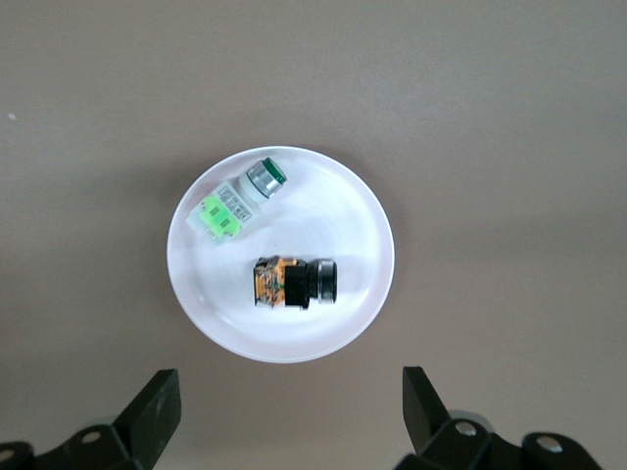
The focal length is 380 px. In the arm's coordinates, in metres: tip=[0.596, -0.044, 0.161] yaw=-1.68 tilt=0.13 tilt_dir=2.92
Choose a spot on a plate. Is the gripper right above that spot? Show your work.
Plate: pixel (373, 294)
Spot straight below the gripper: (302, 266)
Error right in the image ≈ 0.060 m
Error up in the image ≈ -0.030 m
Image right, in the arm's axes = (cos(yaw), sin(yaw)) = (cos(-1.68), sin(-1.68)) = (-0.109, -0.994)
Image up, in the arm's axes = (-sin(yaw), cos(yaw)) = (0.994, -0.109)
Move = error right · image right + error up · image up = 0.060 · (-0.109, -0.994) + (-0.030) · (0.994, -0.109) = (-0.036, -0.056) m
Goal = tip + move = (0.596, -0.044) + (-0.036, -0.056) = (0.560, -0.100) m
Length of the move = √((-0.036)² + (-0.056)²) = 0.067 m
Lined up (within 0.02 m)? 0.067 ≥ 0.02, so no
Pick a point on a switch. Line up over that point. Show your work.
Switch: pixel (294, 281)
Spot straight below the gripper: (302, 266)
Error right in the image ≈ -0.006 m
Error up in the image ≈ -0.011 m
Image right, in the arm's axes = (cos(yaw), sin(yaw)) = (cos(-1.68), sin(-1.68)) = (-0.109, -0.994)
Image up, in the arm's axes = (-sin(yaw), cos(yaw)) = (0.994, -0.109)
Move = error right · image right + error up · image up = -0.006 · (-0.109, -0.994) + (-0.011) · (0.994, -0.109) = (-0.010, 0.007) m
Goal = tip + move = (0.596, -0.044) + (-0.010, 0.007) = (0.586, -0.037) m
Length of the move = √((-0.010)² + 0.007²) = 0.012 m
Lined up before moving (within 0.02 m)? 0.012 < 0.02, so yes
